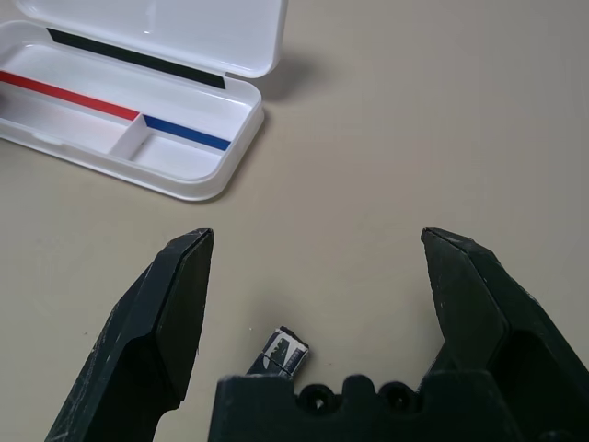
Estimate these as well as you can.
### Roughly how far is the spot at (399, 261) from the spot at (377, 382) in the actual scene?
about 6.0 cm

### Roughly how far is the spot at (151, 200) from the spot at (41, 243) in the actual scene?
about 5.6 cm

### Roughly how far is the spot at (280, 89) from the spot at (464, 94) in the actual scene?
about 13.3 cm

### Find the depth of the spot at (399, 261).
about 18.1 cm

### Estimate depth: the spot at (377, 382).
about 14.9 cm

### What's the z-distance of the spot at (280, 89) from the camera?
about 24.7 cm

